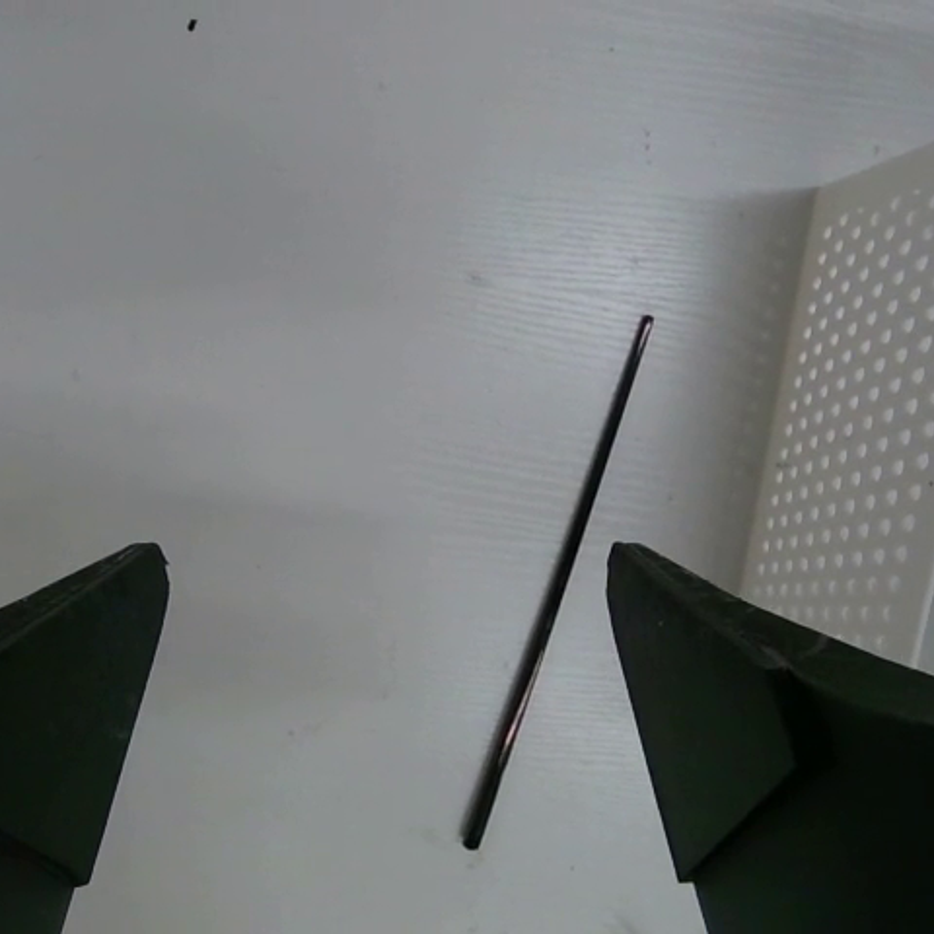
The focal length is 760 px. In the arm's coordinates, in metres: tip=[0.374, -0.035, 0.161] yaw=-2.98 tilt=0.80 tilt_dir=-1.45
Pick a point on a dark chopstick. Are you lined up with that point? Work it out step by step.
Dark chopstick: pixel (524, 685)
Spot straight below the gripper: (378, 484)
Gap right in the image ≈ 0.058 m
Gap up in the image ≈ -0.083 m
Image right, in the arm's axes = (cos(yaw), sin(yaw)) = (cos(-2.98), sin(-2.98)) = (-0.987, -0.161)
Image up, in the arm's axes = (-sin(yaw), cos(yaw)) = (0.161, -0.987)
Move = gap right × image right + gap up × image up = 0.058 × (-0.987, -0.161) + (-0.083) × (0.161, -0.987) = (-0.071, 0.073) m
Target = tip + move = (0.374, -0.035) + (-0.071, 0.073) = (0.303, 0.038) m
Length of the move = √((-0.071)² + 0.073²) = 0.102 m
Lined up (within 0.02 m)? 0.102 ≥ 0.02, so no
